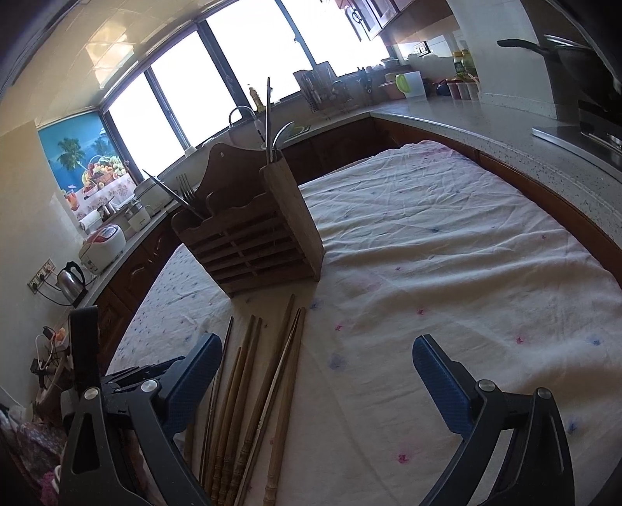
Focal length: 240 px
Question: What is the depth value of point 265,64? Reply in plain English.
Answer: Estimated at 1.37 m.

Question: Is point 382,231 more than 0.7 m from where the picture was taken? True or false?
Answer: False

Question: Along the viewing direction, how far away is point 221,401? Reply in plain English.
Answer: I'd estimate 0.19 m.

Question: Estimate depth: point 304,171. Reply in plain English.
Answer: About 1.27 m.

